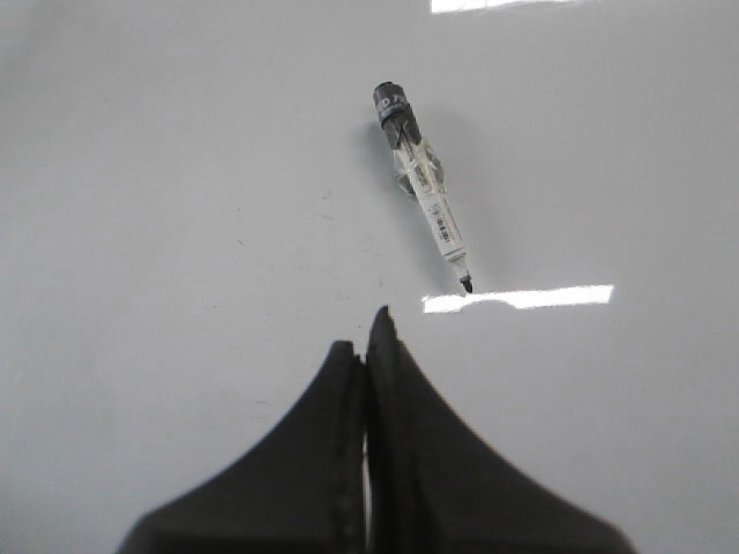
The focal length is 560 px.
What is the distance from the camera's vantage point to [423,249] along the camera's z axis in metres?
0.355

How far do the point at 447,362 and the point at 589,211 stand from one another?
12.9cm

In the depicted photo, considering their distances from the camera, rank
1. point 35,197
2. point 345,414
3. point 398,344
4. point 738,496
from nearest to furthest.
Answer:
point 345,414
point 398,344
point 738,496
point 35,197

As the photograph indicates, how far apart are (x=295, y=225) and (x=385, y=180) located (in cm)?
6.4

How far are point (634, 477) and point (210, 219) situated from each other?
0.975 feet

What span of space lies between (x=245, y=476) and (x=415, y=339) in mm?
283

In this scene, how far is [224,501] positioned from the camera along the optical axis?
0.202ft

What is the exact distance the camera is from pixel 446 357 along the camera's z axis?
34.5 centimetres

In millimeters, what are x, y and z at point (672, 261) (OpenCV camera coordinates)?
(184, 6, 347)

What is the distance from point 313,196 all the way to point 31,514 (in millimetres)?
255

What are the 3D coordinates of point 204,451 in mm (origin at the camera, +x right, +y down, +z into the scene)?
(-99, 120, 342)

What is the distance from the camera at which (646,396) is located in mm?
336

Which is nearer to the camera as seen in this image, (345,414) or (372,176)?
(345,414)

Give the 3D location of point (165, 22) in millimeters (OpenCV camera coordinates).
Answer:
(-137, -153, 382)

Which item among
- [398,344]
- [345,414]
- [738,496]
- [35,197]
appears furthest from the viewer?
[35,197]

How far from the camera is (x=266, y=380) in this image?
0.347 metres

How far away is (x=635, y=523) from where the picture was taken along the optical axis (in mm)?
325

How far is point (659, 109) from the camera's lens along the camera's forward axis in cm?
36.1

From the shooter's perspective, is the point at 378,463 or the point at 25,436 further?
the point at 25,436

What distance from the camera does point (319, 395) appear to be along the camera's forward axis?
9.7 cm

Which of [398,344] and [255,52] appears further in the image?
[255,52]

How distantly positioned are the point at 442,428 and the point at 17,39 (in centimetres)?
42.3

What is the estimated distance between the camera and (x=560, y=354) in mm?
342
